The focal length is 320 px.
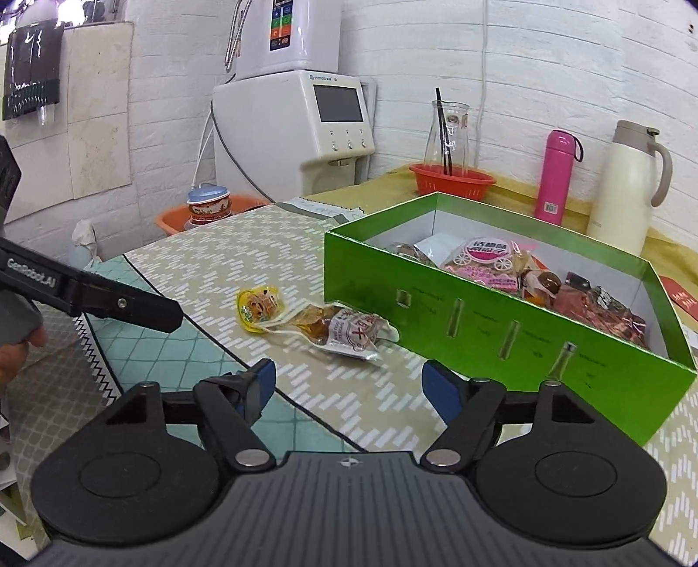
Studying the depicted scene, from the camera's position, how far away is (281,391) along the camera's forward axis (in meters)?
0.192

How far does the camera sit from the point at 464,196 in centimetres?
59.0

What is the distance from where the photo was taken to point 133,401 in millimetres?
68

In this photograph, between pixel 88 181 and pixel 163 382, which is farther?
pixel 88 181

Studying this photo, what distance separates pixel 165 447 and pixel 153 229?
1.066 metres

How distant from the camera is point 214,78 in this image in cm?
85.4

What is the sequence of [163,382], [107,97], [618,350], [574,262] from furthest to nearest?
[107,97], [574,262], [163,382], [618,350]

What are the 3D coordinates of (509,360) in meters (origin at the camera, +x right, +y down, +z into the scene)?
(0.098, 0.048, 0.179)

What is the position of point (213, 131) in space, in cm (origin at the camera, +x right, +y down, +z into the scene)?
(-42.4, -47.3, 86.5)

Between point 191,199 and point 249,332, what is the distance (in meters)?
0.599

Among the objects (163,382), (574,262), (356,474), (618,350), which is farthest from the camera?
(574,262)

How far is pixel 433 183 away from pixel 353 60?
487mm

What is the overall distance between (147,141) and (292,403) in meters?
0.972

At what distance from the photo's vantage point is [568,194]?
57.6 centimetres

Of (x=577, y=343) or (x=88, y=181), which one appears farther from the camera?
(x=88, y=181)

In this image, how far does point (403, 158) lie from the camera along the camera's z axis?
80.3 centimetres

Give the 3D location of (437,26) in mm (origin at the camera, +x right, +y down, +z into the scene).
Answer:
(213, -629, 589)

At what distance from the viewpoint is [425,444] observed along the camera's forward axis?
0.525 feet

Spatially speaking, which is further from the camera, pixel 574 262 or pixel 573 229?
pixel 573 229

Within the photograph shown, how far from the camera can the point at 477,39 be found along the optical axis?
553 mm

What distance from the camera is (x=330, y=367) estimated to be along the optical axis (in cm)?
21.3

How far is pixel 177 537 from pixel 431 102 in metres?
0.850
